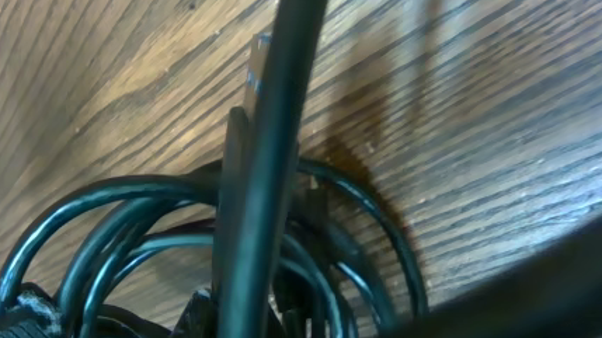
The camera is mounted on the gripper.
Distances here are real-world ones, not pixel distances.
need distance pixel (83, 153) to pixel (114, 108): roughly 29 mm
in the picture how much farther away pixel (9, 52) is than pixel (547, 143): by 60 mm
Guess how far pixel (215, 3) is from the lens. Approximately 130 mm.
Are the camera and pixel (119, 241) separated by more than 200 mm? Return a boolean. False
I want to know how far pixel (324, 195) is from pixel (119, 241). It comes to 60 mm.
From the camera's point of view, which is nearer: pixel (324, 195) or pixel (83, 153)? Pretty sure it's pixel (324, 195).
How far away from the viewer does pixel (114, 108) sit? 160 mm from the camera.
